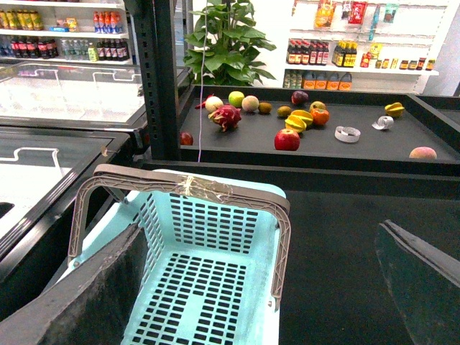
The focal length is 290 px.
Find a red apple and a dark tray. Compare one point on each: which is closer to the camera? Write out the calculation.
Red apple: pixel (286, 138), depth ≈ 105.6 cm
Dark tray: pixel (422, 132), depth ≈ 130.4 cm
Depths: 105.6 < 130.4
Answer: red apple
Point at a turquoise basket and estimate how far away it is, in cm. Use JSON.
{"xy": [211, 289], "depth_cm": 57.7}
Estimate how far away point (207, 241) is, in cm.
64.8
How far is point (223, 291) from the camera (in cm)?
57.3
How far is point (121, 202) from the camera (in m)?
0.495
